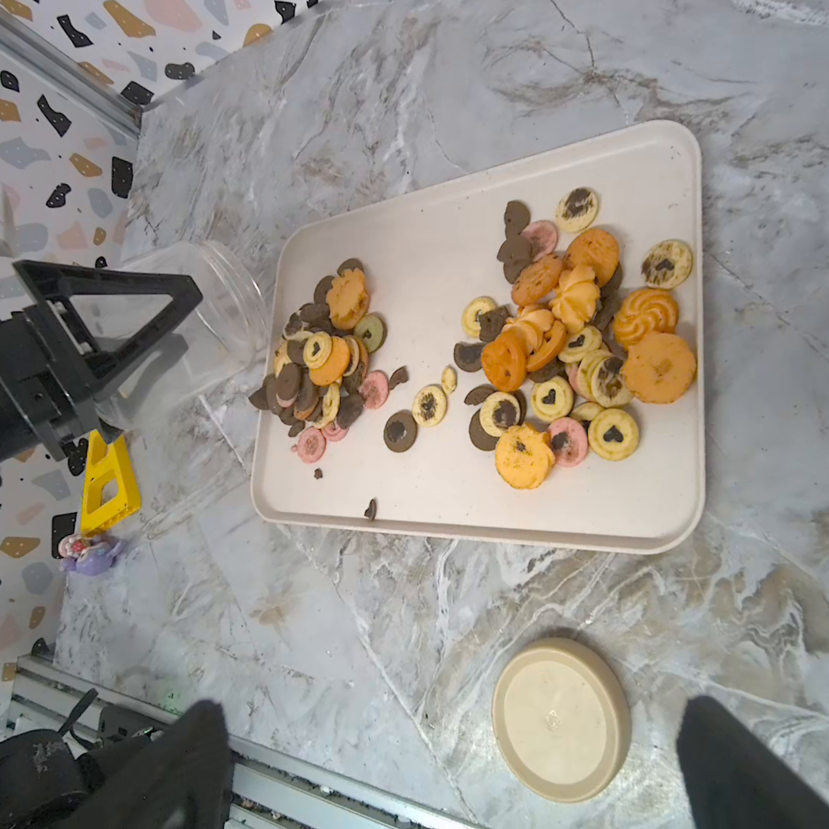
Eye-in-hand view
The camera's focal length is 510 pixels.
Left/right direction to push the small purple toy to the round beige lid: right.
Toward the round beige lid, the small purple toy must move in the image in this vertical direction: down.
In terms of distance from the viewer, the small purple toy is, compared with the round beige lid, farther.
